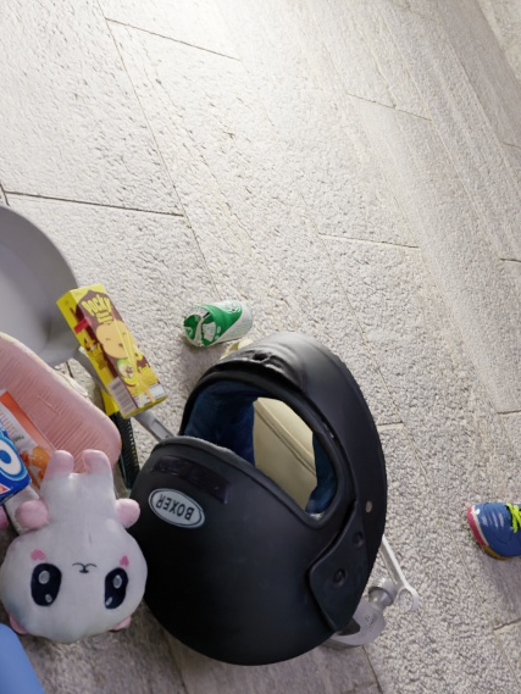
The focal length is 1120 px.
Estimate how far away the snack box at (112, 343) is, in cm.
121.4
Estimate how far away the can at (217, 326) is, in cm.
143.3
